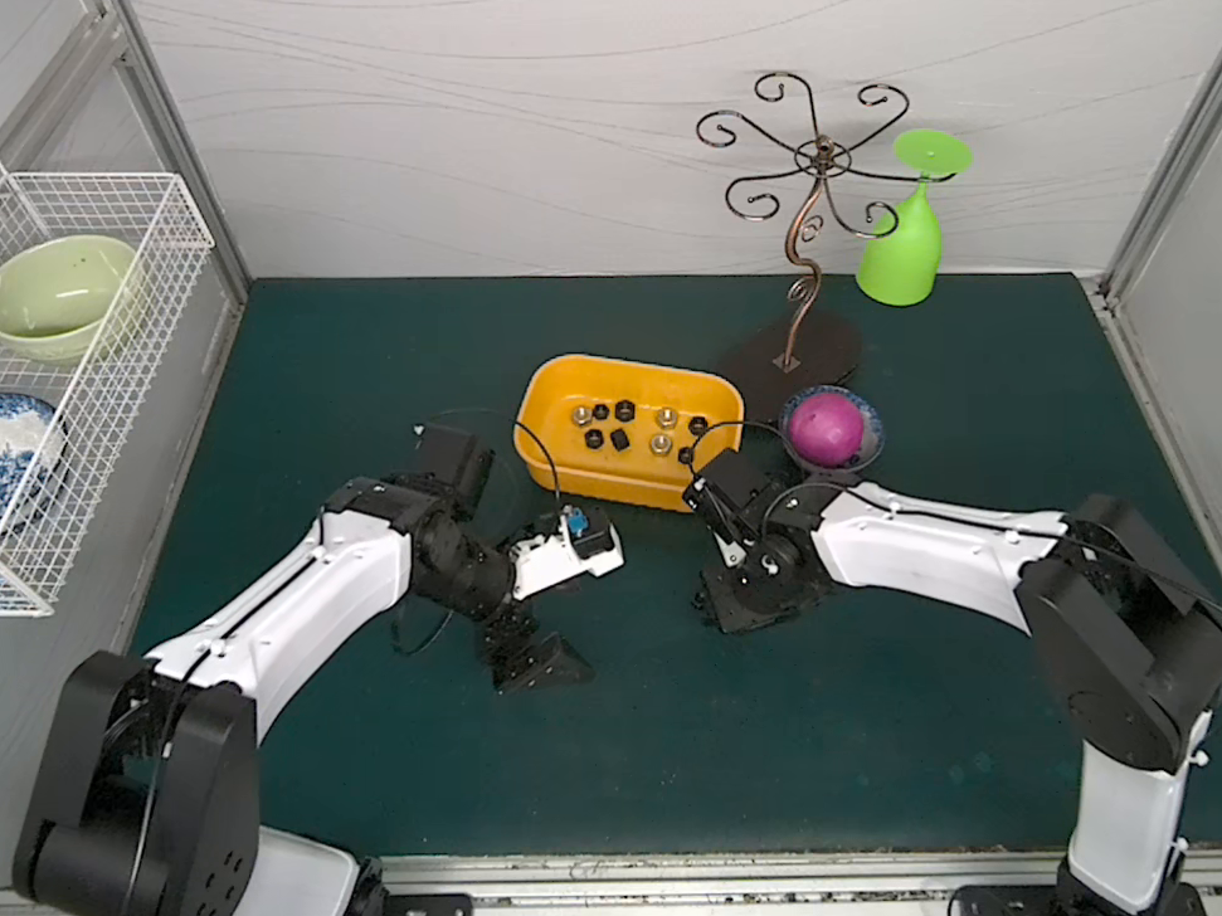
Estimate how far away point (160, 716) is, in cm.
46.9
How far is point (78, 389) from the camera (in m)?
0.62
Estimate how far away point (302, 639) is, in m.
0.51
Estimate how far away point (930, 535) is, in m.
0.61
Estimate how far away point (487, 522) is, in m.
0.75
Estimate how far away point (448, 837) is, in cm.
80.6
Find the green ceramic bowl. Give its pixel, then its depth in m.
(48, 303), 0.727 m
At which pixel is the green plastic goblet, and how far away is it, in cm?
(896, 267), 95.7 cm
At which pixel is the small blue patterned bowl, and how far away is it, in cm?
(829, 427), 100.1 cm
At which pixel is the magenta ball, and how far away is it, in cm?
(826, 428), 100.4 cm
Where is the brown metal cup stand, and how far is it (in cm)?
(824, 162), 90.3 cm
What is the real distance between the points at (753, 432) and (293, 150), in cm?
64.0
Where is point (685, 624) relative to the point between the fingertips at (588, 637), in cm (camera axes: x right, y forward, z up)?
9.1, 11.6, -2.1
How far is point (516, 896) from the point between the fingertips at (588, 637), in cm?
22.2
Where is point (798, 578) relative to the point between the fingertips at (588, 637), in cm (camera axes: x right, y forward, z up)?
16.6, -12.6, 8.1
